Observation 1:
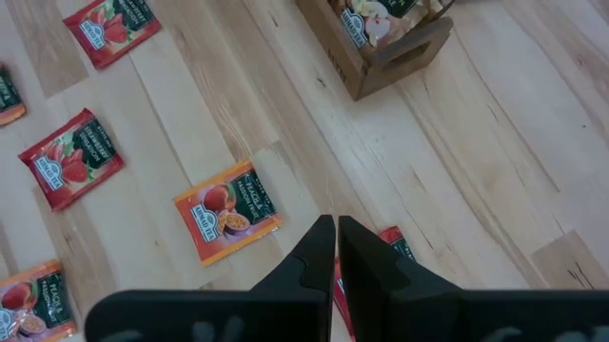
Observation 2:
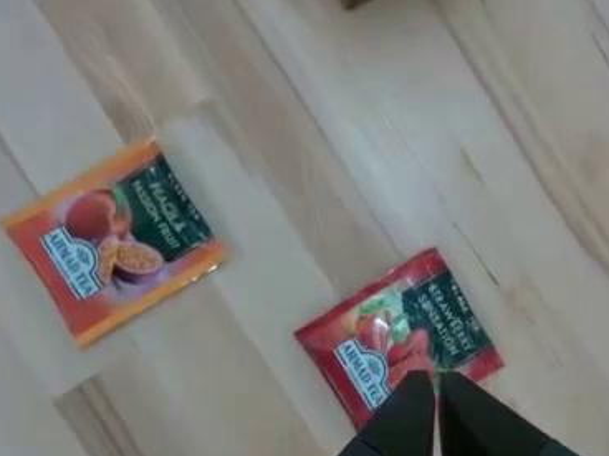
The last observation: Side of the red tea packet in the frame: right.
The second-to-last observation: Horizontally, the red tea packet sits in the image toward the left.
